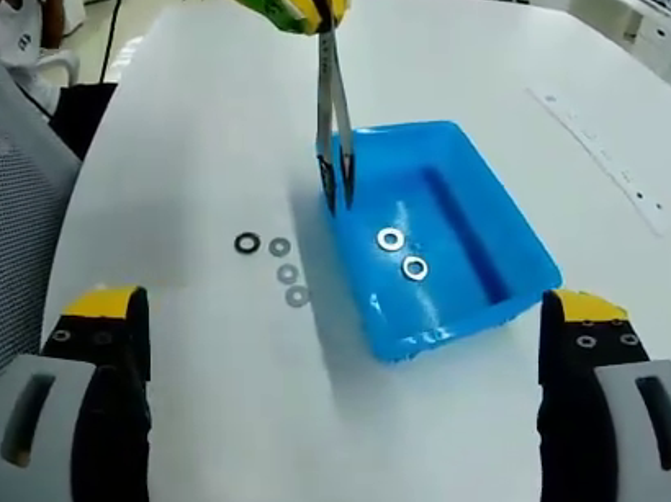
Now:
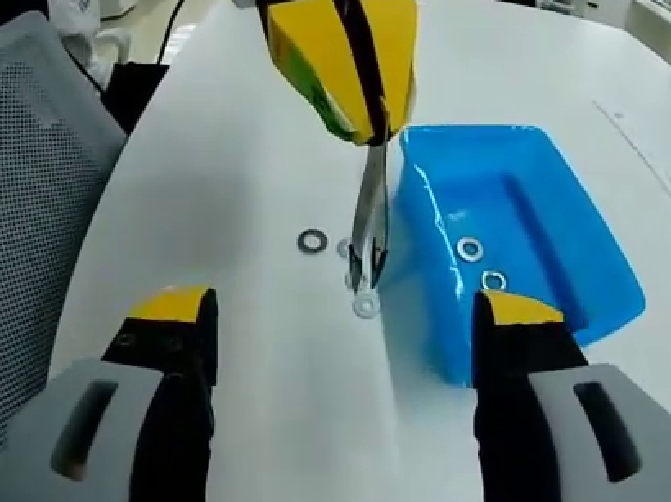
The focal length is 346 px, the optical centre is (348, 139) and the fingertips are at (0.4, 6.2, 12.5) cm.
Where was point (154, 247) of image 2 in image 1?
[111, 264]
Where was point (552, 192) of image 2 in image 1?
[469, 182]
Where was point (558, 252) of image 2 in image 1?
[480, 238]
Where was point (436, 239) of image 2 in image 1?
[358, 232]
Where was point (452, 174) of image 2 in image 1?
[374, 169]
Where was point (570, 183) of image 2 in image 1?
[484, 174]
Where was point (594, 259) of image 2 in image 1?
[511, 242]
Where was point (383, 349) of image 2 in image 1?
[315, 335]
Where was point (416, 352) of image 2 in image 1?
[346, 337]
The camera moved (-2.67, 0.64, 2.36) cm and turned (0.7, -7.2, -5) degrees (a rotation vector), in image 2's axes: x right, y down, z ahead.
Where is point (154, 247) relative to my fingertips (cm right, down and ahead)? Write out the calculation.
Match in image 1: (111, 264)
Lens distortion: too large to triangulate
Depth by eye ≈ 19.9 cm
Right of the camera ≈ -13.1 cm
Down from the camera ≈ 7.3 cm
Offset = (right, down, depth) - fingertips = (-13.1, 7.3, 19.9) - (0.4, 6.2, 12.5) = (-13.5, 1.1, 7.4) cm
If I closed now, would that point be between the fingertips? no
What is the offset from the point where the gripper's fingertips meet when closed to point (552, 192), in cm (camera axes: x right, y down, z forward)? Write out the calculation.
Match in image 1: (469, 182)
Lens distortion: too large to triangulate
Depth by eye ≈ 22.4 cm
Right of the camera ≈ 15.1 cm
Down from the camera ≈ 3.9 cm
Offset = (right, down, depth) - fingertips = (15.1, 3.9, 22.4) - (0.4, 6.2, 12.5) = (14.7, -2.3, 9.9) cm
If I closed now, would that point be between the fingertips? no
